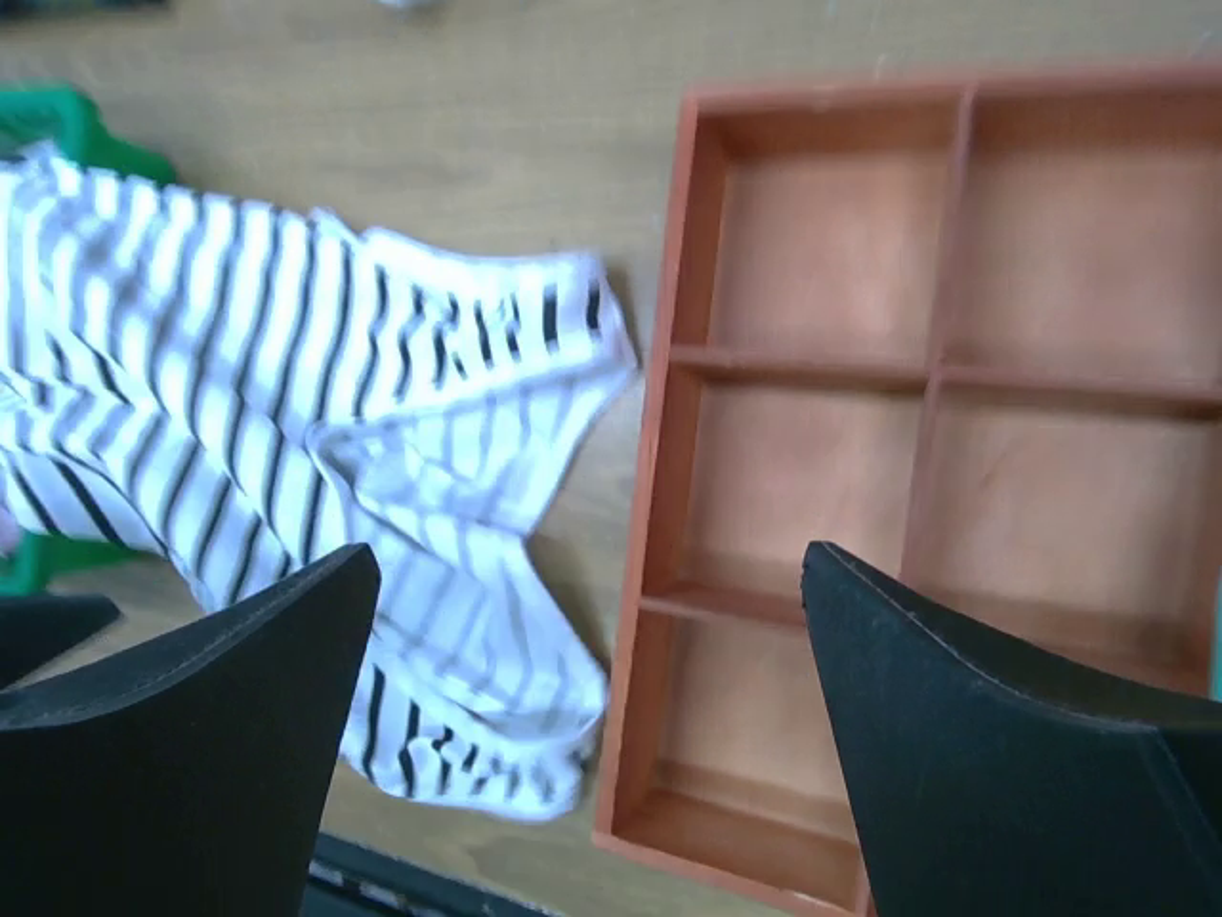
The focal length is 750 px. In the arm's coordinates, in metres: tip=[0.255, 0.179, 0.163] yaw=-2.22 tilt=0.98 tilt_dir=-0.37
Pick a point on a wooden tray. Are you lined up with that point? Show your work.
Wooden tray: pixel (940, 335)
Where the gripper would land if it went straight down: (748, 533)
Gap right in the image ~ 0.069 m
Gap up in the image ~ 0.061 m
Image right, in the arm's axes = (cos(yaw), sin(yaw)) = (cos(-2.22), sin(-2.22)) = (-0.605, -0.797)
Image up, in the arm's axes = (-sin(yaw), cos(yaw)) = (0.797, -0.605)
Move = gap right * image right + gap up * image up = 0.069 * (-0.605, -0.797) + 0.061 * (0.797, -0.605) = (0.007, -0.092) m
New position = tip + move = (0.255, 0.179) + (0.007, -0.092) = (0.262, 0.087) m
Length of the move = sqrt(0.007**2 + (-0.092)**2) = 0.092 m
Lined up (within 0.02 m)? 0.092 >= 0.02, so no
